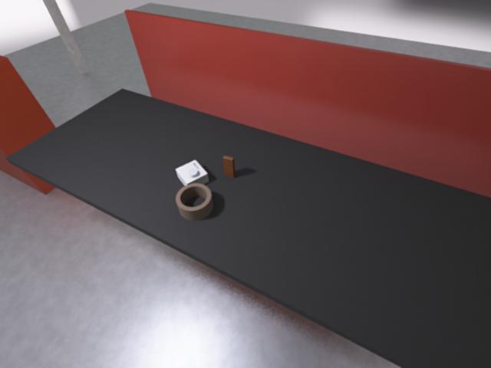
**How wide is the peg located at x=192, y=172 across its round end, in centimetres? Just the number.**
3

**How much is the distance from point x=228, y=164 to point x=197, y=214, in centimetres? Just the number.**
19

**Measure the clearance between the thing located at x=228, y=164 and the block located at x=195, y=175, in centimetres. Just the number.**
6

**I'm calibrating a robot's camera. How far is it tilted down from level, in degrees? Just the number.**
48

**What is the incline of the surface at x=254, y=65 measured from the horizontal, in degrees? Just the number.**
90

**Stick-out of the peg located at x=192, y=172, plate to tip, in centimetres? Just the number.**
1

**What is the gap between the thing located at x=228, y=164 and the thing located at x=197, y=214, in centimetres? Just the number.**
10

